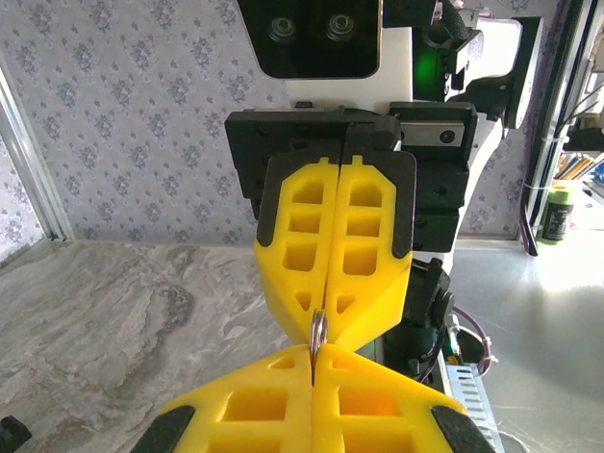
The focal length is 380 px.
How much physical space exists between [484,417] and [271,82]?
0.603 meters

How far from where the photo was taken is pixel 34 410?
1.502ft

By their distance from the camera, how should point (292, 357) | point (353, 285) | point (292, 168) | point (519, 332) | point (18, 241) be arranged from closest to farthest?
point (292, 357) < point (353, 285) < point (292, 168) < point (519, 332) < point (18, 241)

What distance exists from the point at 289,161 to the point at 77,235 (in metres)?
0.943

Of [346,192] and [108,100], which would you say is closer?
[346,192]

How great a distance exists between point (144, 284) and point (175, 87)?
1.211ft

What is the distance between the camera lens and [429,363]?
466 mm

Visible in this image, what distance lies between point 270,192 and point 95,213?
87.7 centimetres

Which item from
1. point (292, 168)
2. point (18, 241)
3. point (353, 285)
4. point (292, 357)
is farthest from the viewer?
point (18, 241)

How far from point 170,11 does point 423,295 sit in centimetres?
62.0

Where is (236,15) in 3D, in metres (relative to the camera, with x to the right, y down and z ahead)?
(-0.112, -0.357, 0.637)

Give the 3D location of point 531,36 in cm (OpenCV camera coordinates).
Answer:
(24.7, -20.5, 40.0)

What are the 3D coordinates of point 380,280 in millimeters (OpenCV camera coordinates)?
(23, 16, 113)

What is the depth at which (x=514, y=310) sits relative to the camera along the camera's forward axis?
1.865ft

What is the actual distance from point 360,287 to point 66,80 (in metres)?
0.835

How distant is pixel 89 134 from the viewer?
2.557 ft

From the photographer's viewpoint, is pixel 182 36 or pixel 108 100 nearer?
pixel 182 36

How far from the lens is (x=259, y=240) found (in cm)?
12.4

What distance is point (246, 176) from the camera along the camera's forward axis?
16.8cm

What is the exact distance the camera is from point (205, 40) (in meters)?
0.663

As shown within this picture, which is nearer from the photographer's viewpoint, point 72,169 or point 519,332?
point 519,332

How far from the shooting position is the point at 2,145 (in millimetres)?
769

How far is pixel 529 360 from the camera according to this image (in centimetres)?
48.7
